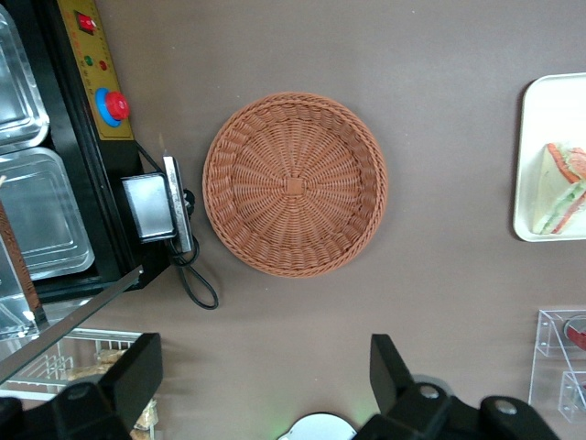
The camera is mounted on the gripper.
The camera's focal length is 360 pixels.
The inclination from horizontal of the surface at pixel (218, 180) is 60°.
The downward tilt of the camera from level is 76°.
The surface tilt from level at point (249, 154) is 3°.
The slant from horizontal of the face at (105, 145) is 89°.
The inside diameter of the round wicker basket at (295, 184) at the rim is 27.2 cm.
